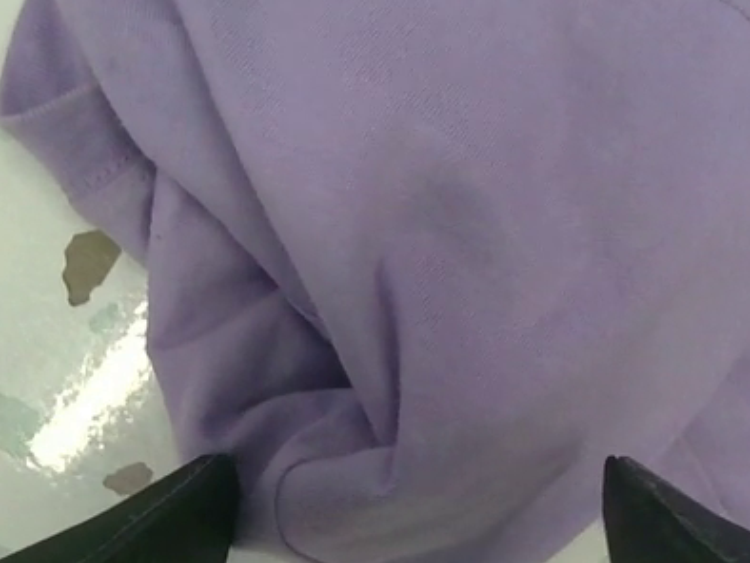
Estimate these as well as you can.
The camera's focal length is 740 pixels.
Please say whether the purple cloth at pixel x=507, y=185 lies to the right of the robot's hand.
yes
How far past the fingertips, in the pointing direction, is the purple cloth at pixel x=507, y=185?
Roughly 3.4 cm ahead of the tips.
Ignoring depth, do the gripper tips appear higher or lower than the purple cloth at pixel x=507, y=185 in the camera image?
The gripper tips are lower in the camera image.
